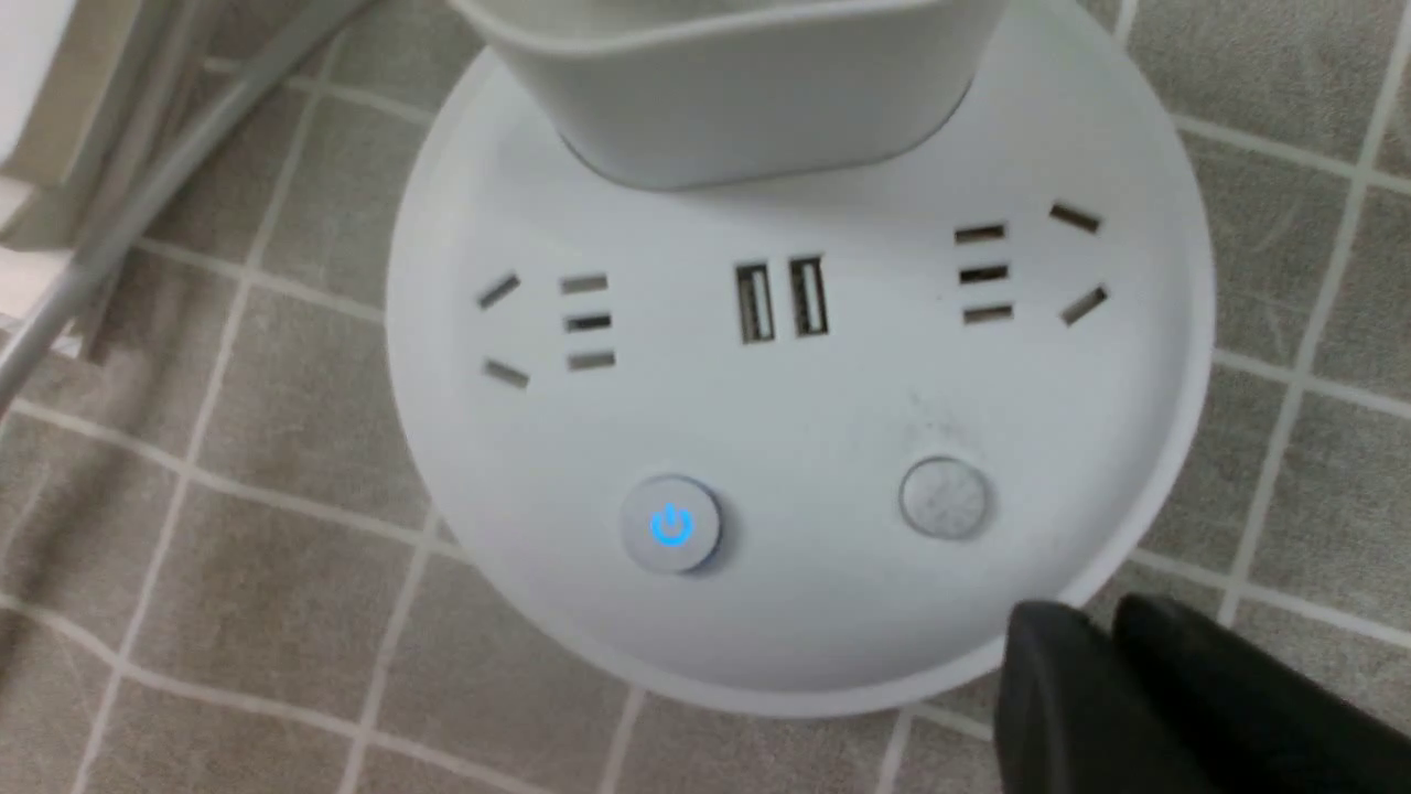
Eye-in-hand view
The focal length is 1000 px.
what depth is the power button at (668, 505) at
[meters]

0.156 meters

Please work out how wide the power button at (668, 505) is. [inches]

0.6 inches

